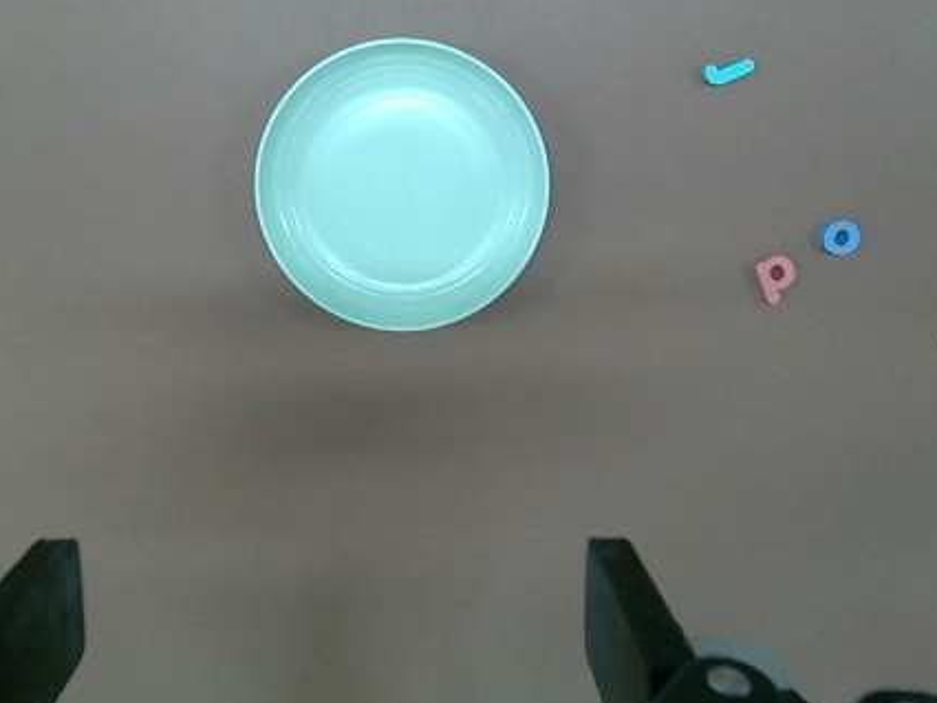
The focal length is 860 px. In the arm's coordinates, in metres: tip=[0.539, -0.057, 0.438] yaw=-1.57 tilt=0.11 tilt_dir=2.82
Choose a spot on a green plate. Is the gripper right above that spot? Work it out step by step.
Green plate: pixel (402, 186)
Where the gripper would land: (397, 204)
Error right in the picture ~ 0.003 m
Error up in the picture ~ 0.013 m
Picture right, in the arm's axes = (cos(yaw), sin(yaw)) = (cos(-1.57), sin(-1.57)) = (0.001, -1.000)
Picture up, in the arm's axes = (-sin(yaw), cos(yaw)) = (1.000, 0.001)
Move = error right * picture right + error up * picture up = 0.003 * (0.001, -1.000) + 0.013 * (1.000, 0.001) = (0.013, -0.003) m
Goal = tip + move = (0.539, -0.057) + (0.013, -0.003) = (0.552, -0.060) m
Distance to move = sqrt(0.013**2 + (-0.003)**2) = 0.013 m
Lined up (within 0.02 m)? 0.013 < 0.02, so yes
